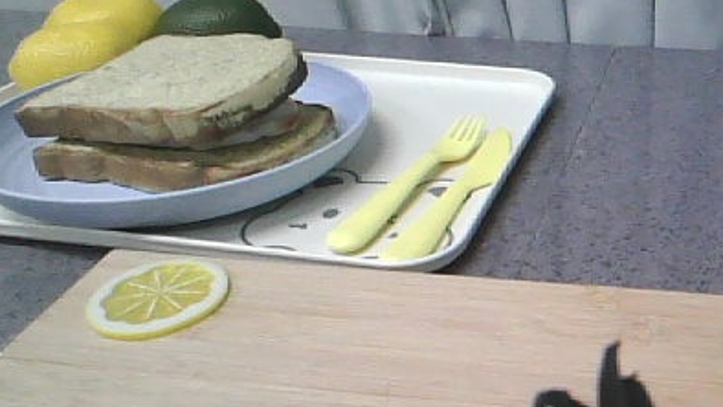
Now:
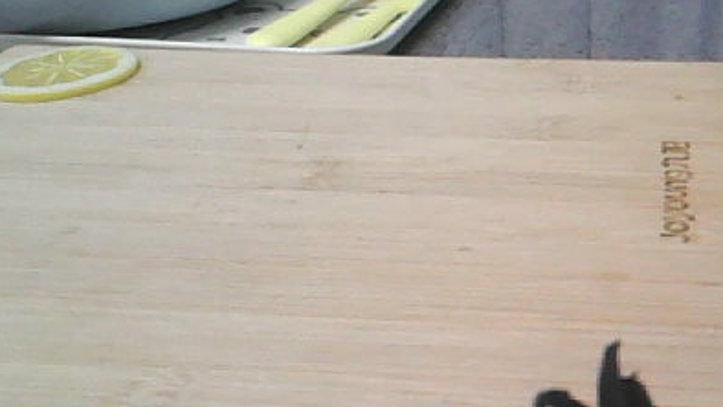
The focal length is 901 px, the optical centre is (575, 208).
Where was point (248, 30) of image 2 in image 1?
[328, 212]
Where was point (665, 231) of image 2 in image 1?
out of view
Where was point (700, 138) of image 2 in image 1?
out of view
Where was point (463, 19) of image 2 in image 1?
[531, 195]
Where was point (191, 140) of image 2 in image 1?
[282, 404]
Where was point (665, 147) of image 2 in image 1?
out of view
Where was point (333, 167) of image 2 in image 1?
out of view
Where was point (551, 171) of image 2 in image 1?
out of view
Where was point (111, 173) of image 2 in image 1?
out of view
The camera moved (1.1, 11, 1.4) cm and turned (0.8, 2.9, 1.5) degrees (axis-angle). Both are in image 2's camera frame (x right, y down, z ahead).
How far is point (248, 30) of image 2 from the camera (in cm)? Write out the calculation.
Match in image 1: (328, 212)
Lens distortion: small
Without the rotation = (328, 212) rotated by (-0.8, -2.9, -1.5) degrees = (279, 232)
Shift in y = 232 − 30 = 202 px
Pixels from centre = 232 − 208 = 24 px
Depth = (focal length × move down − pixels from centre × move ahead) / shift = (901 × 11 − 24 × 1.4) / 202 = (9911 − 33.6) / 202 = 9877.4 / 202 = 48.9 cm
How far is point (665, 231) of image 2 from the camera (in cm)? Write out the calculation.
Match in image 1: out of view, so can't triangulate
Depth ≈ 27.2 cm
